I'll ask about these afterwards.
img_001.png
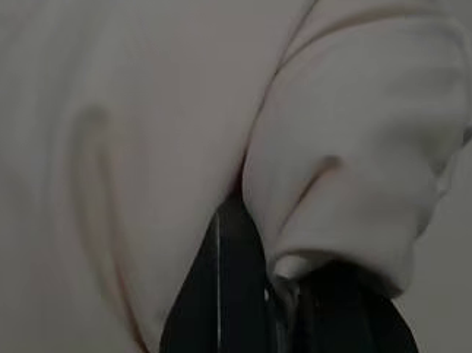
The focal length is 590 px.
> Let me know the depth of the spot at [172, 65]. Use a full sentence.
The distance from the camera to the spot at [172, 65] is 120 mm.
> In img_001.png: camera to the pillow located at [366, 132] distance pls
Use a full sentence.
From the lens, the pillow located at [366, 132] is about 86 mm away.
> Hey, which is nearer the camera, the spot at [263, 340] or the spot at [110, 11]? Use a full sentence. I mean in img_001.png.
Comparing how far the spot at [263, 340] and the spot at [110, 11] are from the camera, the nearer is the spot at [263, 340].
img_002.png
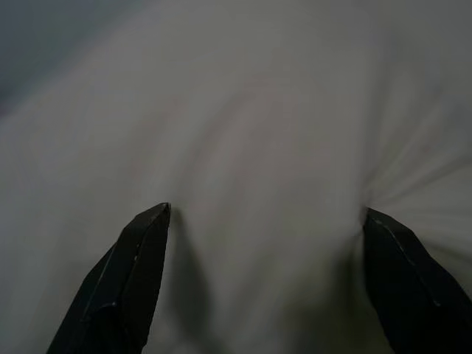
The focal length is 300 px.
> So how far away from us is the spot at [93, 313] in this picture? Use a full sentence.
From the look of it, the spot at [93, 313] is 65 mm from the camera.
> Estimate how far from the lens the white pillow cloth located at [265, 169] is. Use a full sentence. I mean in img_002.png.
The distance from the camera to the white pillow cloth located at [265, 169] is 113 mm.
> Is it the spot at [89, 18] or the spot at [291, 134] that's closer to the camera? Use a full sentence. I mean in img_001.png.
The nearer to the camera, of the spot at [89, 18] and the spot at [291, 134], is the spot at [291, 134].
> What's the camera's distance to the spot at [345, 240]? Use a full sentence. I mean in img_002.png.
From where the picture was taken, the spot at [345, 240] is about 104 mm away.
